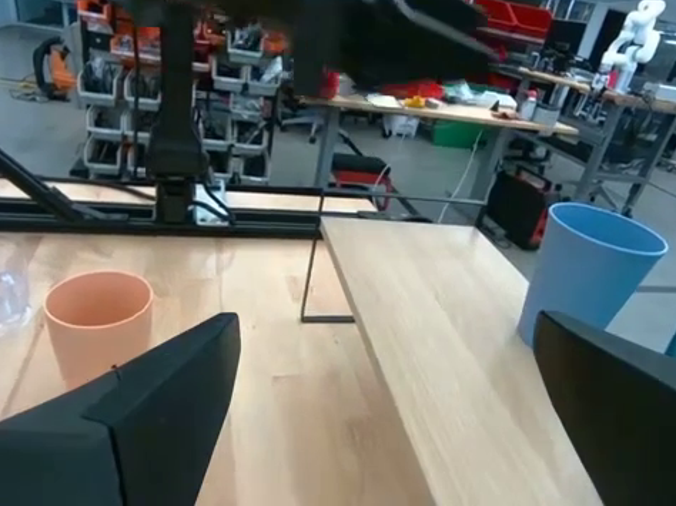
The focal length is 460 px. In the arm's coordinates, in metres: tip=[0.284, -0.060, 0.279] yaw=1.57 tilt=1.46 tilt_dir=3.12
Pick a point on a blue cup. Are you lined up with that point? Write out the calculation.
Blue cup: at (601, 251)
Going straight down, the gripper lands: below the picture
Gap right in the picture: about 0.172 m
Gap up in the picture: about 0.183 m
Picture right, in the arm's axes = (cos(yaw), sin(yaw)) = (cos(1.57), sin(1.57)) = (0.001, 1.000)
Picture up, in the arm's axes = (-sin(yaw), cos(yaw)) = (-1.000, 0.001)
Move = gap right * picture right + gap up * picture up = 0.172 * (0.001, 1.000) + 0.183 * (-1.000, 0.001) = (-0.183, 0.172) m
New position = tip + move = (0.284, -0.060) + (-0.183, 0.172) = (0.101, 0.112) m
Distance to move = sqrt((-0.183)^2 + 0.172^2) = 0.251 m
Lined up (within 0.02 m)? 0.251 >= 0.02, so no
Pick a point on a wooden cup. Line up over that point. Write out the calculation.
Wooden cup: at (100, 301)
Going straight down, the gripper lands: below the picture
Gap right in the picture: about -0.188 m
Gap up in the picture: about 0.238 m
Picture right, in the arm's axes = (cos(yaw), sin(yaw)) = (cos(1.57), sin(1.57)) = (0.001, 1.000)
Picture up, in the arm's axes = (-sin(yaw), cos(yaw)) = (-1.000, 0.001)
Move = gap right * picture right + gap up * picture up = -0.188 * (0.001, 1.000) + 0.238 * (-1.000, 0.001) = (-0.238, -0.188) m
New position = tip + move = (0.284, -0.060) + (-0.238, -0.188) = (0.046, -0.248) m
Distance to move = sqrt((-0.238)^2 + (-0.188)^2) = 0.303 m
Lined up already (within 0.02 m)? 0.303 >= 0.02, so no
